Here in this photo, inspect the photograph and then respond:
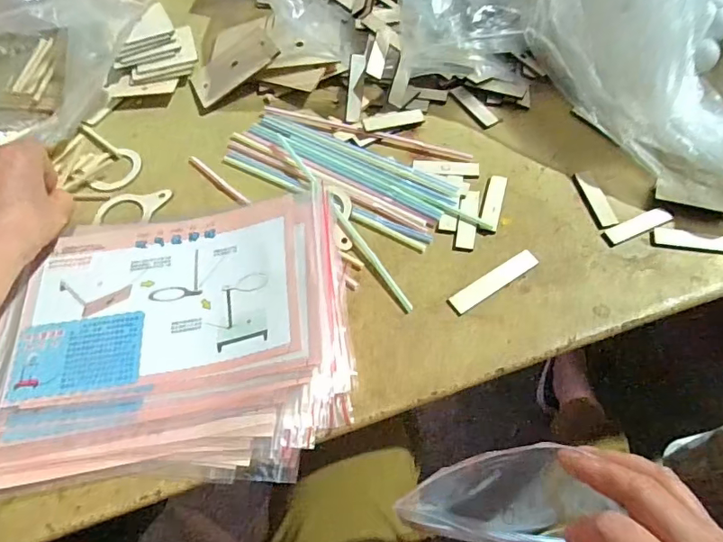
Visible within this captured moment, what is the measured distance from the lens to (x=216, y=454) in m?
0.339

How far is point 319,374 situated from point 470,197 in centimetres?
19.9

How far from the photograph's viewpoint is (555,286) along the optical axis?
1.259ft

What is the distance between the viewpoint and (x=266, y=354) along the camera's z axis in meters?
0.359

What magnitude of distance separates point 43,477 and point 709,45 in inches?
25.36

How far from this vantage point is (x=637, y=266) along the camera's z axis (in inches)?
15.06

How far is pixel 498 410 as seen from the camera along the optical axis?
39.75 inches

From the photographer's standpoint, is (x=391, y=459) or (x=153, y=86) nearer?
(x=391, y=459)

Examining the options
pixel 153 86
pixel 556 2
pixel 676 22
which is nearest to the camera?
pixel 676 22

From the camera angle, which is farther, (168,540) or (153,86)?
(168,540)

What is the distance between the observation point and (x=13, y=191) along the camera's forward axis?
1.200 ft

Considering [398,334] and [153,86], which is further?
[153,86]

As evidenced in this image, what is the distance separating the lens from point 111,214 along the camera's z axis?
45.0cm

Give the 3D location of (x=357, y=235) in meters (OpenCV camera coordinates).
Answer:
(-0.002, -0.030, 0.420)

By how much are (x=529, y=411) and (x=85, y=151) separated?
0.869m

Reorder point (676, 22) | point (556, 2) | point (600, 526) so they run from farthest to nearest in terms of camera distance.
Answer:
1. point (556, 2)
2. point (676, 22)
3. point (600, 526)

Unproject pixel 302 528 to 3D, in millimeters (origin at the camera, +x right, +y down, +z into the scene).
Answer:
(-45, 200, 393)

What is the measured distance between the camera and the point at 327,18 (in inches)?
19.85

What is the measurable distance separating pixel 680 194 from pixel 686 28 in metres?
0.125

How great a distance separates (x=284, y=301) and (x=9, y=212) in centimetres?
19.0

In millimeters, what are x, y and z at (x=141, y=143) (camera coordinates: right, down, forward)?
(-207, -121, 492)

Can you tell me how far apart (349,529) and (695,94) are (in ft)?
1.541

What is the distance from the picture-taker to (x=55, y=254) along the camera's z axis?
42.5cm
